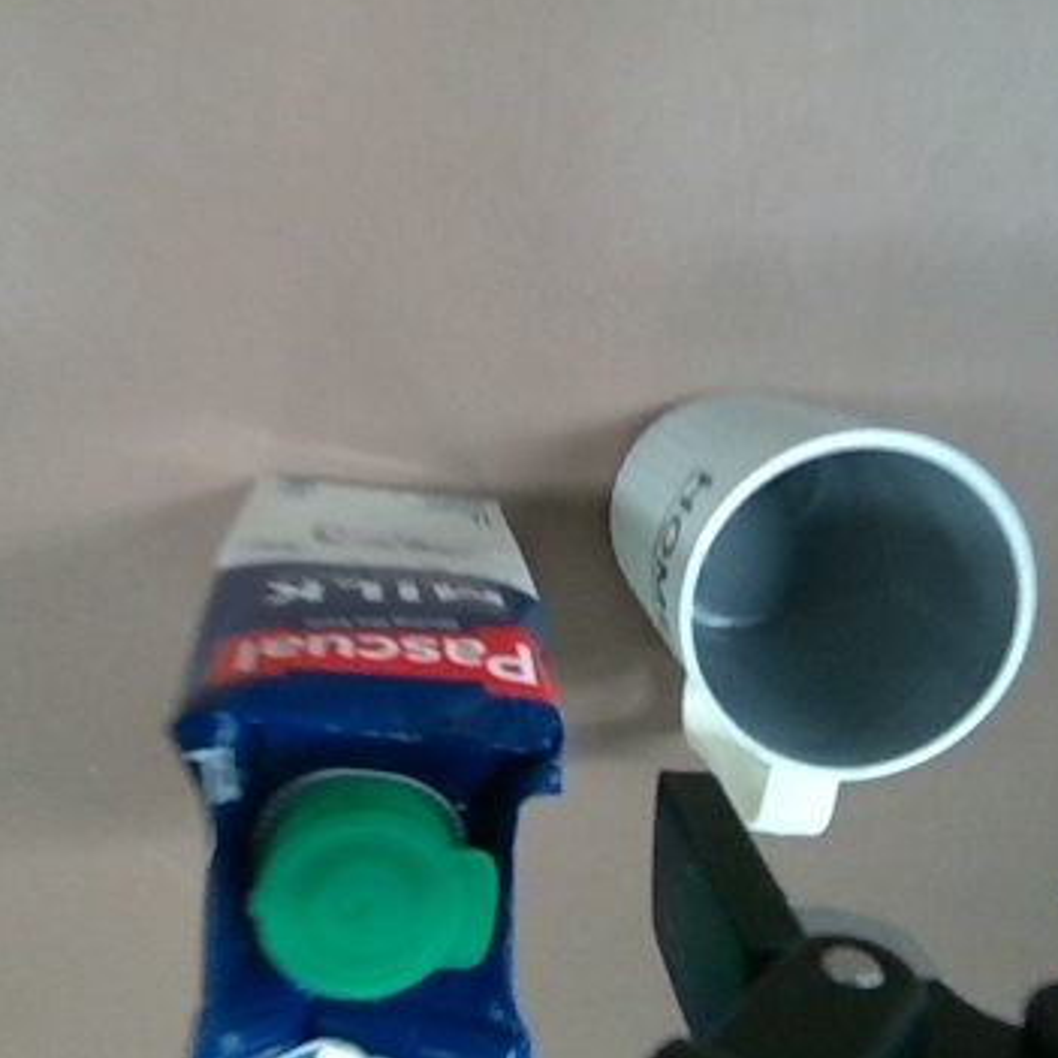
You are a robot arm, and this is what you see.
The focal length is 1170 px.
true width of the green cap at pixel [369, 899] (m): 0.035
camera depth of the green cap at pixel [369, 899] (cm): 16.6
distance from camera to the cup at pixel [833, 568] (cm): 35.1
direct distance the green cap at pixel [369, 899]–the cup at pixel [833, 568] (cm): 23.2
